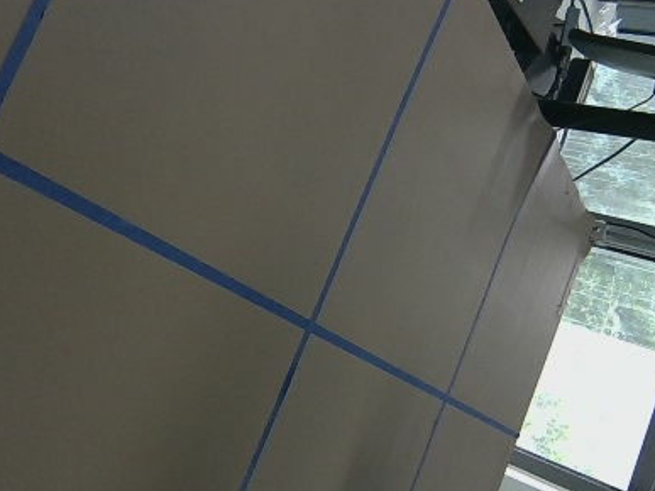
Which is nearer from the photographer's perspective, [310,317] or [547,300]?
[310,317]

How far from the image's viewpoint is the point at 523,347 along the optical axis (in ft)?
4.22

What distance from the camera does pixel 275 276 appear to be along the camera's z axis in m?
0.66

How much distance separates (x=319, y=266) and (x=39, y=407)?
29.9cm

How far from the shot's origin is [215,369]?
0.62 m

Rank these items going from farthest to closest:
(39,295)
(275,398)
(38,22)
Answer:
(275,398)
(39,295)
(38,22)

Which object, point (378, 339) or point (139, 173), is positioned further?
point (378, 339)

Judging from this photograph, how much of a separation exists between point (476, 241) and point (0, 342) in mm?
681

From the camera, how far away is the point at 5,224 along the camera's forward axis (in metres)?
0.42

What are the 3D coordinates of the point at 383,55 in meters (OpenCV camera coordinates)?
(0.050, -0.171, 0.705)

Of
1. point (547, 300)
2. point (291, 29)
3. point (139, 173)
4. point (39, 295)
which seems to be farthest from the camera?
point (547, 300)

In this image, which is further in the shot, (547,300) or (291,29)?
(547,300)

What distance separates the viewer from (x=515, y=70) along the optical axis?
0.97 meters

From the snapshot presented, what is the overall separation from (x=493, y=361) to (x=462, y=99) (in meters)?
0.46

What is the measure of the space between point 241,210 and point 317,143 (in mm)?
103

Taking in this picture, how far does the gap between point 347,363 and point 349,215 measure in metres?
0.16

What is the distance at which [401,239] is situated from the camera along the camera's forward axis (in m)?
0.83

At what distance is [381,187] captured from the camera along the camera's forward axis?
766 millimetres

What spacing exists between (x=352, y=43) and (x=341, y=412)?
37.7 cm

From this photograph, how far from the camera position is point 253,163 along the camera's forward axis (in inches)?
23.26

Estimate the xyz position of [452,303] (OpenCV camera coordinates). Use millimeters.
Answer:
(154, 72, 996)

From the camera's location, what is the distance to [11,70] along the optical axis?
0.40m

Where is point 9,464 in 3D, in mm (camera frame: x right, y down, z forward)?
(-193, 134, 469)
